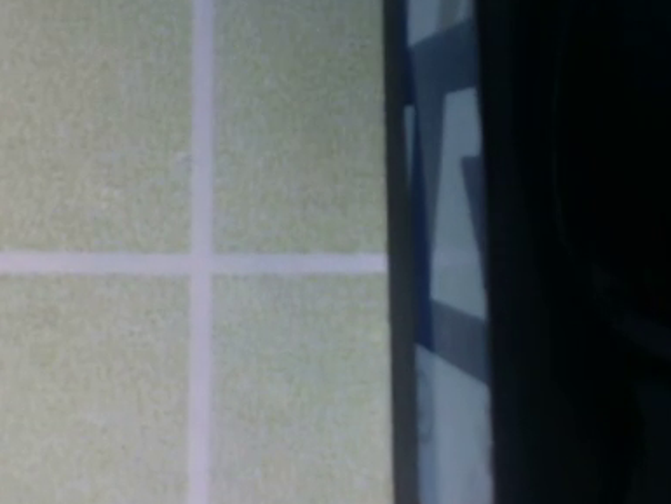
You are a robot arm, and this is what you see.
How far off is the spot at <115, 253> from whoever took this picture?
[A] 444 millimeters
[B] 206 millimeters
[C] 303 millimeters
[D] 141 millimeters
D
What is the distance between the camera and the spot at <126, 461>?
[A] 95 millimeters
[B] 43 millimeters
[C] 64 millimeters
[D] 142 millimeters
D
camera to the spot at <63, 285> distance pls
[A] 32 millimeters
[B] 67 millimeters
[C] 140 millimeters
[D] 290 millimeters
C
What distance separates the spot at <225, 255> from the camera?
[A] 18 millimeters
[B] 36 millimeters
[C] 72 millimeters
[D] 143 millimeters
D
